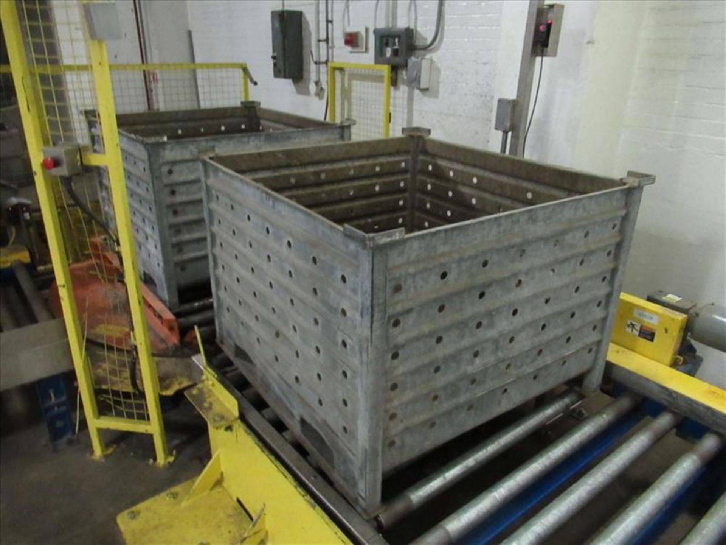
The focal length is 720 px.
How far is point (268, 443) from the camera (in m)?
2.684
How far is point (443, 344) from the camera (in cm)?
228.8
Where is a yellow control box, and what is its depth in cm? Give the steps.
Pixel: (648, 329)
Edge pixels: (618, 312), (680, 346)
Span in the image = √((680 − 618)² + (346 − 312)²) = 71 px
Actual span ≈ 30.0 cm
Depth = focal length × actual span / span in the image = 720 × 30.0 / 71 = 304.2 cm
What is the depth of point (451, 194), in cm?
319.1
